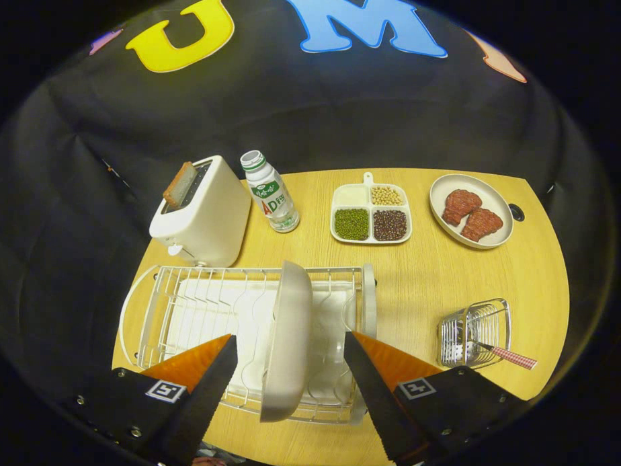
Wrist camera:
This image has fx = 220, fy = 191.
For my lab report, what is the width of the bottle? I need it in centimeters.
5.9

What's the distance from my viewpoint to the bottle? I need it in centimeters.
34.6

